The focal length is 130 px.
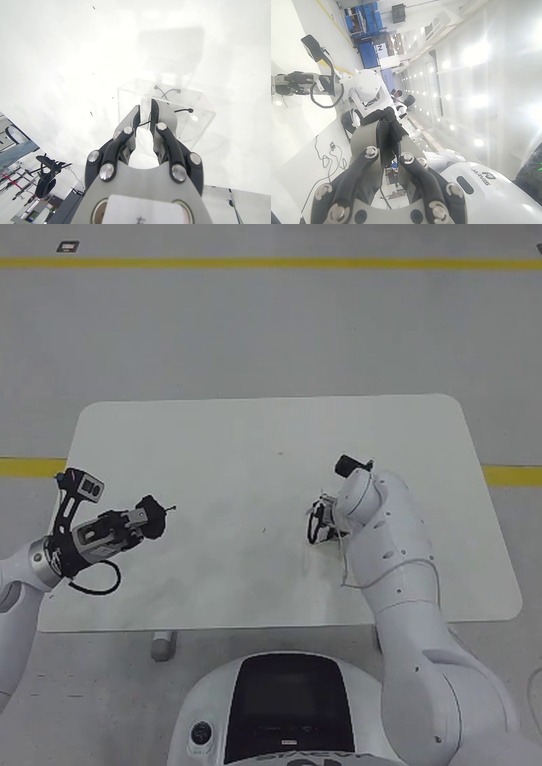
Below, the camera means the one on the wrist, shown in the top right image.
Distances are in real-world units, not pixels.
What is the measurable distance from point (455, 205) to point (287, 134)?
0.46m

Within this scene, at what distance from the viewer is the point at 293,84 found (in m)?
0.32

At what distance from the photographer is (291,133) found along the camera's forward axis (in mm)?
348

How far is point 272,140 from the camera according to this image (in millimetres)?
285

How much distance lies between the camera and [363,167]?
0.266ft

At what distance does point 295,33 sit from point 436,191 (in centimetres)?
77.0

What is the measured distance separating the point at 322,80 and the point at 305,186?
134.2 centimetres

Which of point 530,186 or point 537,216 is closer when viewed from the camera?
point 537,216

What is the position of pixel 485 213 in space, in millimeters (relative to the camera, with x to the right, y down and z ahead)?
(197, 259, 332)

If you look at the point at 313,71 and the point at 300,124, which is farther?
the point at 313,71

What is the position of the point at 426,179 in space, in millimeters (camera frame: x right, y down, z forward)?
(11, 40, 75)

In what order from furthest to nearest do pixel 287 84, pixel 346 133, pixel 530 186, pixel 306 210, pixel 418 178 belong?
pixel 346 133 → pixel 306 210 → pixel 530 186 → pixel 287 84 → pixel 418 178

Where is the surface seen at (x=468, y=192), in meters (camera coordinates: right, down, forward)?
(0.180, 0.240, 0.389)

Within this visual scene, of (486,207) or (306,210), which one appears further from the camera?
(306,210)

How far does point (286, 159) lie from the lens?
0.31 m

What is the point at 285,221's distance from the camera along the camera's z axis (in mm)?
514

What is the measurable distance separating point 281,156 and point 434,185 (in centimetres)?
41.7

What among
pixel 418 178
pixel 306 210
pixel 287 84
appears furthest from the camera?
pixel 306 210

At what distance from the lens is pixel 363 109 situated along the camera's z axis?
409 mm

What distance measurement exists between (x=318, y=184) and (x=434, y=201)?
173.9 centimetres

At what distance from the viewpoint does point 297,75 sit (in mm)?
310

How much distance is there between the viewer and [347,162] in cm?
209.9

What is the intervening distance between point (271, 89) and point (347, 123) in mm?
2231
